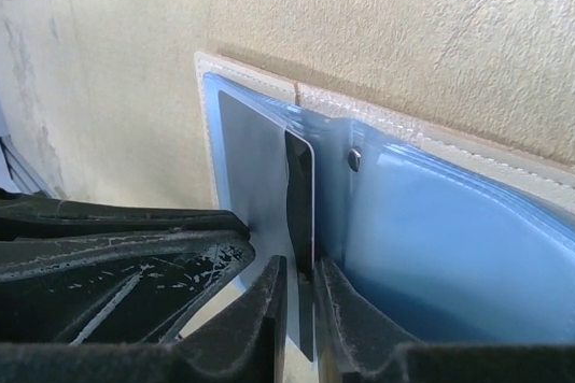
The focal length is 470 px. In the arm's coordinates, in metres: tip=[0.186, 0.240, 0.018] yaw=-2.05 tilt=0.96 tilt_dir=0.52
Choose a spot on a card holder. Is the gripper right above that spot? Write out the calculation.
Card holder: at (491, 271)
Where the gripper would land: (300, 262)
Offset right in the image ≈ 0.059 m
Offset up in the image ≈ 0.023 m
Image right, in the arm's axes = (cos(yaw), sin(yaw)) = (cos(-2.05), sin(-2.05)) = (-0.461, -0.887)
Image up, in the arm's axes = (-sin(yaw), cos(yaw)) = (0.887, -0.461)
Move = offset right × image right + offset up × image up = 0.059 × (-0.461, -0.887) + 0.023 × (0.887, -0.461) = (-0.007, -0.063) m
New position = tip + move = (0.186, 0.240) + (-0.007, -0.063) = (0.179, 0.177) m
Length of the move = √((-0.007)² + (-0.063)²) = 0.063 m
Lined up (within 0.02 m)? 0.063 ≥ 0.02, so no
